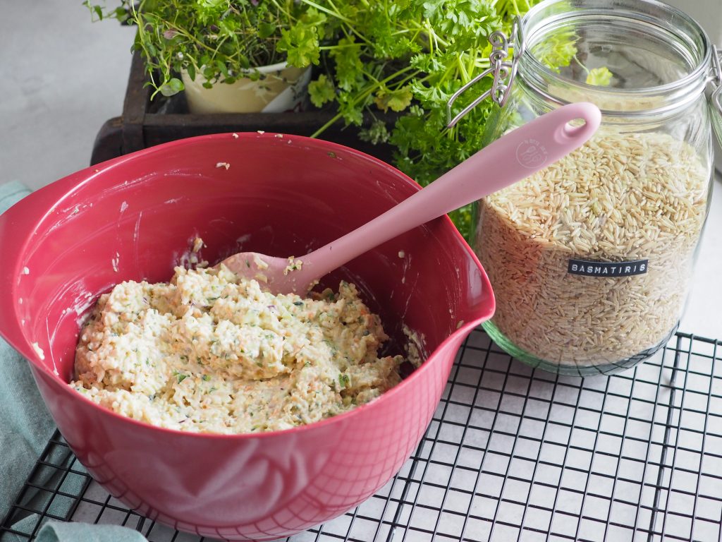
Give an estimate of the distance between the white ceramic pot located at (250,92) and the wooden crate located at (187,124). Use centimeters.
roughly 4.9cm
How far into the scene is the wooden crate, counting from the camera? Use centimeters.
roughly 85.6cm
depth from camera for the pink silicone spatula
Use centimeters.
roughly 68.0cm
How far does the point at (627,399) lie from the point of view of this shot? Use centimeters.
roughly 77.1cm
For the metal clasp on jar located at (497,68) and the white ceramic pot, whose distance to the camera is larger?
the white ceramic pot
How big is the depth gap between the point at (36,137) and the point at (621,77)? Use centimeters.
roughly 29.4cm
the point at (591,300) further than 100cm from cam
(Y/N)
N
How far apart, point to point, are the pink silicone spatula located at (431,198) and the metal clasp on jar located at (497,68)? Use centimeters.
roughly 8.2cm
